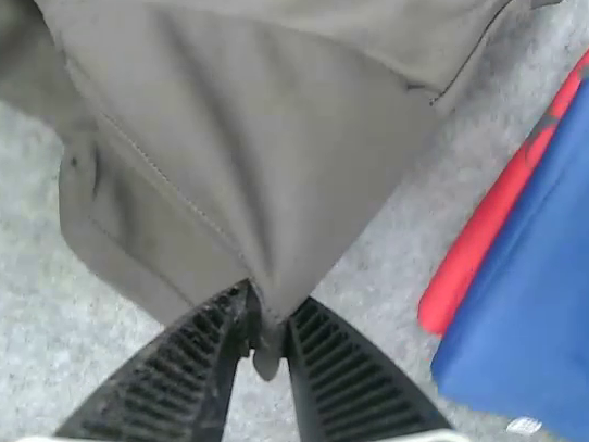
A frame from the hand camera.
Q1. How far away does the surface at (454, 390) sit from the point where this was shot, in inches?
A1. Roughly 8.1 in

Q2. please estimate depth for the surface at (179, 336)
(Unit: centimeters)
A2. Roughly 10.7 cm

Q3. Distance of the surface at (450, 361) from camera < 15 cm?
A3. Nope

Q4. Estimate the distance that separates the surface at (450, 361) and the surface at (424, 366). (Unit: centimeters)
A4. Roughly 5.7 cm

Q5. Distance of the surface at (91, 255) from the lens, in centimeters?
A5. Roughly 23.2 cm

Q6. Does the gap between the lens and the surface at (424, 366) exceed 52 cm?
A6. Nope

